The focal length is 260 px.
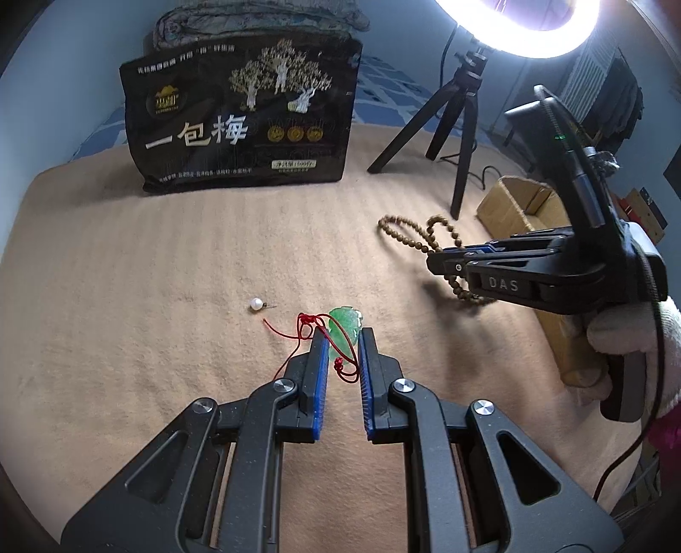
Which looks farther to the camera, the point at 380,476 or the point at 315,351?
the point at 380,476

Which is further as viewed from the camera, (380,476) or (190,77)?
(190,77)

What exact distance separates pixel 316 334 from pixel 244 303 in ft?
0.31

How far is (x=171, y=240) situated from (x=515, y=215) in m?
0.35

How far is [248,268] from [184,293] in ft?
0.19

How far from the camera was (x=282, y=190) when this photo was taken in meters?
0.27

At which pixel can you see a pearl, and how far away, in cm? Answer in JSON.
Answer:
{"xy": [254, 304], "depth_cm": 18.5}

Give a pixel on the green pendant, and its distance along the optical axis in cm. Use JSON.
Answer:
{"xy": [346, 326], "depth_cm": 12.8}

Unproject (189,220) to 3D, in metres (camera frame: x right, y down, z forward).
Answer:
(-0.147, -0.046, 0.220)

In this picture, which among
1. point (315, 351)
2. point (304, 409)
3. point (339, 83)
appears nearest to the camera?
point (304, 409)

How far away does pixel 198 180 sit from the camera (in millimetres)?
243

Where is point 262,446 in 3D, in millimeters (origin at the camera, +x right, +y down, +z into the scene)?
(-20, 45, 53)

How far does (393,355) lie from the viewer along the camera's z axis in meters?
0.18

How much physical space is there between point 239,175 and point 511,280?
10.24 inches

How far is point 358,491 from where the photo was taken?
0.404 ft

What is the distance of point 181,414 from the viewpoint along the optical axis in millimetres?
59

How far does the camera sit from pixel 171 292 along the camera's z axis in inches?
6.98

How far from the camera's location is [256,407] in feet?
0.22

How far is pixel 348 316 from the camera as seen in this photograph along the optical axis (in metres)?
0.13
